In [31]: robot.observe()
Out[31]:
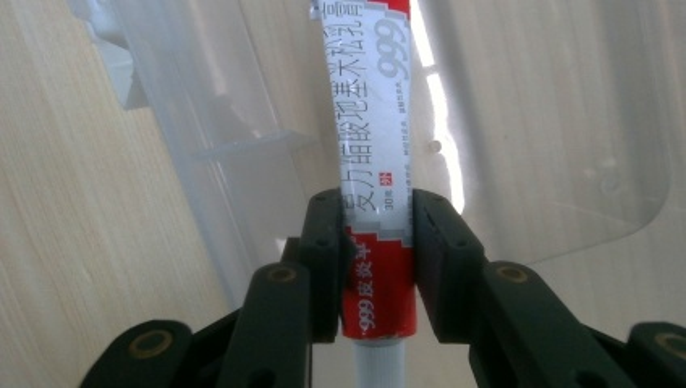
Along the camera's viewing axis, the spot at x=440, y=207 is 8 cm out.
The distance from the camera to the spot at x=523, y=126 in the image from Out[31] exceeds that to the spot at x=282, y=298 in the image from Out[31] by 11 cm.
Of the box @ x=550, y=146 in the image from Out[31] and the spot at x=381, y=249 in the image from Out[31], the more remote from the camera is the box @ x=550, y=146 in the image from Out[31].
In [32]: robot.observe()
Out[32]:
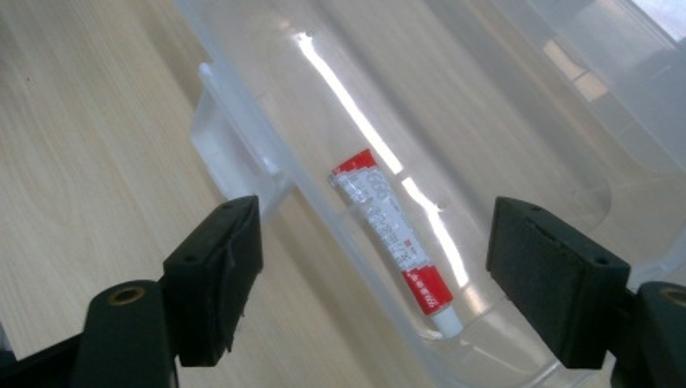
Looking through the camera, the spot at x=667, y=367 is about 5 cm away.
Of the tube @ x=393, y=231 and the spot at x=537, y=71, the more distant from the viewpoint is the spot at x=537, y=71.
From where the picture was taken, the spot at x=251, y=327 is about 23 cm away.
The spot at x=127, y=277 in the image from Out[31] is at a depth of 19 cm.
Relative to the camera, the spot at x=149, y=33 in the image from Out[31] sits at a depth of 17 cm.
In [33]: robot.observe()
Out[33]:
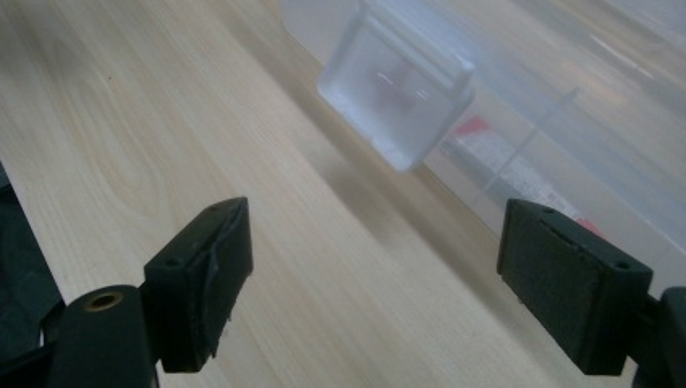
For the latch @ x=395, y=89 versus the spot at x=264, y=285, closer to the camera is the latch @ x=395, y=89.
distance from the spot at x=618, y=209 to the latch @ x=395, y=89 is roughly 16 cm
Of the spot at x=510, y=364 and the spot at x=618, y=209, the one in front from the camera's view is the spot at x=510, y=364.
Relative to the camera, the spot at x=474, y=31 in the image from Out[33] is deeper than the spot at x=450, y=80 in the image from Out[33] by 13 cm.
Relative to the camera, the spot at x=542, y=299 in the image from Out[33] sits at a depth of 8 cm.
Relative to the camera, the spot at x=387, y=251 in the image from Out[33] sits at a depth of 20 cm.
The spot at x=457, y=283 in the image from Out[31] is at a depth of 7 cm.
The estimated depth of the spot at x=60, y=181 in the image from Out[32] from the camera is 25 cm.
